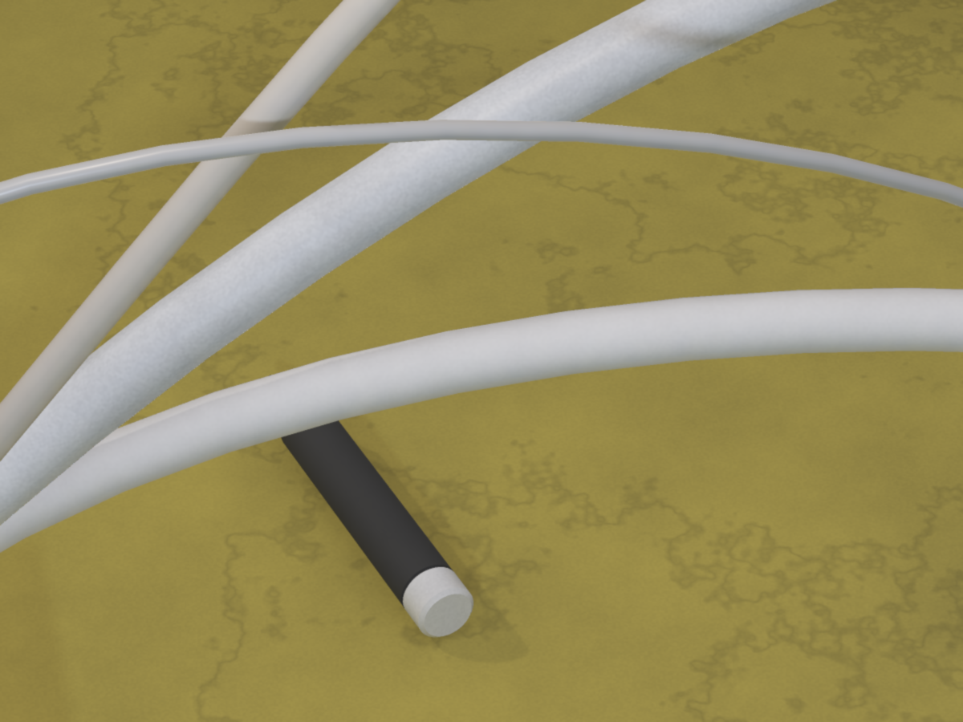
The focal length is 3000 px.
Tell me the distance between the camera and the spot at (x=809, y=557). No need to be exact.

71 centimeters.

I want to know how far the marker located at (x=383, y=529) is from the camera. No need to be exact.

69 centimeters.

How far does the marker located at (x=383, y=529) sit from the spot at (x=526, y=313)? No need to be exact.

11 centimeters.

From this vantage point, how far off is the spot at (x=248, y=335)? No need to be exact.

77 centimeters.

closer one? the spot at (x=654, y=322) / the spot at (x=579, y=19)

The spot at (x=654, y=322).

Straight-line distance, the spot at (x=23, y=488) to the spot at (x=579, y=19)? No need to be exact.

38 centimeters.

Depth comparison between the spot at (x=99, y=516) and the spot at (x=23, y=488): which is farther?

The spot at (x=99, y=516).

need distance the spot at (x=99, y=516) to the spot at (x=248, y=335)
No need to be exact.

8 centimeters.

